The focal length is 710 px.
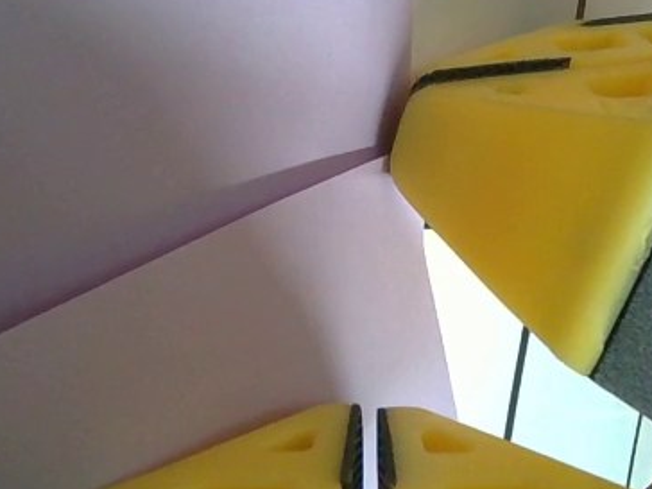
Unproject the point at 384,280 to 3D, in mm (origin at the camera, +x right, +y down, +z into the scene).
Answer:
(9, 5, 111)

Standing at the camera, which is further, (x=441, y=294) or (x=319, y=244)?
(x=441, y=294)

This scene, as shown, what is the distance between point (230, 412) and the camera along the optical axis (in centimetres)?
9.3

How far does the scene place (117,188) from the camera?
7.3 centimetres

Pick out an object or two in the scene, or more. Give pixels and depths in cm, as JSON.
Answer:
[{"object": "paper", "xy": [97, 15], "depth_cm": 6.7}]

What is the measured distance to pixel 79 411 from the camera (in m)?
0.076

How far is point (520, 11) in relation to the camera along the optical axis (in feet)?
0.411

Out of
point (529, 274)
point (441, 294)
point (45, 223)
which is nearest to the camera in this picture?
point (45, 223)

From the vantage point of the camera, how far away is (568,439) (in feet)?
0.615

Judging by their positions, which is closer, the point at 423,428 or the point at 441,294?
the point at 423,428

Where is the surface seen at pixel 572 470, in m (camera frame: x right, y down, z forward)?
(0.025, 0.023, 0.074)

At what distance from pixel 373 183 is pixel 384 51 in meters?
0.019

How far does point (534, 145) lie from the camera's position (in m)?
0.085

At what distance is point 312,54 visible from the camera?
0.089 m

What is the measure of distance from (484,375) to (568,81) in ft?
0.232

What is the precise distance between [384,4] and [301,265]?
1.51 inches

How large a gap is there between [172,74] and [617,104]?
0.052m

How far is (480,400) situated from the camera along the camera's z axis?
145mm
